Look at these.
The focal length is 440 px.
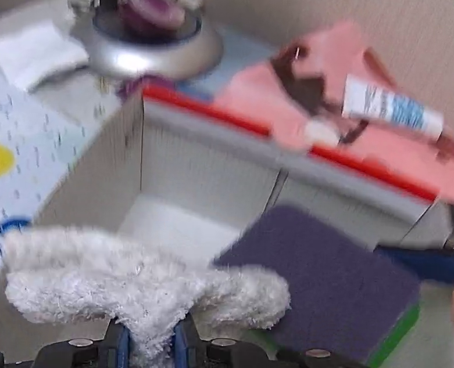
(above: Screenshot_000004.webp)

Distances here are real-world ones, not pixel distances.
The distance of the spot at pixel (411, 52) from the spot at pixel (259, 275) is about 43.8 centimeters.
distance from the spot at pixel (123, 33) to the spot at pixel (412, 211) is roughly 33.0 centimeters
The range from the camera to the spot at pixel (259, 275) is 16.2 centimeters.
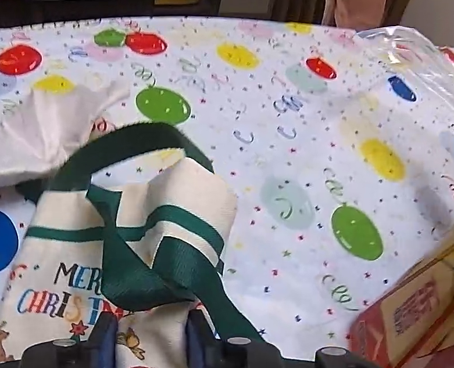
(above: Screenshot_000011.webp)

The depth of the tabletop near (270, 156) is 32.8 centimeters.
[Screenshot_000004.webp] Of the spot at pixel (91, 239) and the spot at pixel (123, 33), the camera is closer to the spot at pixel (91, 239).
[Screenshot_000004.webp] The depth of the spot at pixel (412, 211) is 26.1 centimeters.
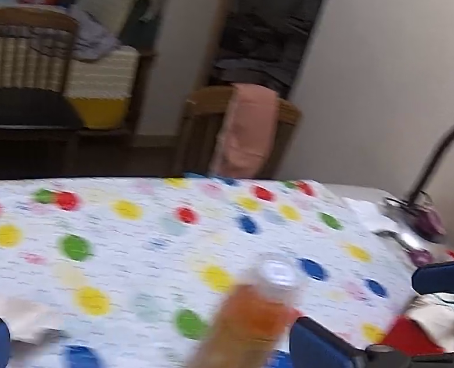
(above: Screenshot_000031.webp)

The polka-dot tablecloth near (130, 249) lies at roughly 56.5 centimeters from the camera.
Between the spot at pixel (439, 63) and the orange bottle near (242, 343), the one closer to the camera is the orange bottle near (242, 343).
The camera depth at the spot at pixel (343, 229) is 81.2 centimeters.
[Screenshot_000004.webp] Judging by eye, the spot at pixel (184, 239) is 31.7 centimeters from the camera.
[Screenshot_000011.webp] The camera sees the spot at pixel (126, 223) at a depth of 14.3 centimeters.
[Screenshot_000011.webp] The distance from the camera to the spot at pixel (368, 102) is 42.6 centimeters.
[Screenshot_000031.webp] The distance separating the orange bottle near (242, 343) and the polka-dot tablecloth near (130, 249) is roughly 27.8 centimeters.
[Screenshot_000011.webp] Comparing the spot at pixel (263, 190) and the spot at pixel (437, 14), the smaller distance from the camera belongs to the spot at pixel (263, 190).
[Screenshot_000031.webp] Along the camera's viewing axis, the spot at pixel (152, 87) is 223.7 centimeters out.
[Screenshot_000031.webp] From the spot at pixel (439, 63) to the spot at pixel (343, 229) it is 53.7 centimeters.
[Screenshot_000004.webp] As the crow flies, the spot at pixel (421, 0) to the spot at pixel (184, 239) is 38.7 centimeters.
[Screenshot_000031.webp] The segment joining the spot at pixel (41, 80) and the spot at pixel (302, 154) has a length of 113.7 centimeters.
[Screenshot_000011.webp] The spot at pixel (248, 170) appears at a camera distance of 31.2 centimeters.
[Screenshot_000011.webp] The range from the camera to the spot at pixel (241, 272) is 24.9 centimeters.
